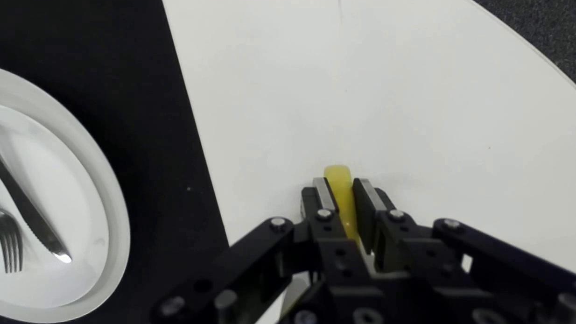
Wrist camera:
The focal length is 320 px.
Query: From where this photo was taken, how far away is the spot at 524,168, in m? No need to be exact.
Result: 0.23 m
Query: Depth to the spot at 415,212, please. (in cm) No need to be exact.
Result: 25 cm
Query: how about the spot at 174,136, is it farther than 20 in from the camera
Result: no
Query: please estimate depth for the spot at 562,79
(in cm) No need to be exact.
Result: 21 cm
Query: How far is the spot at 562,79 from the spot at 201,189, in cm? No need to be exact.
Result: 26 cm
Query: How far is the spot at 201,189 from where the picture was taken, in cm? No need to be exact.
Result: 27 cm
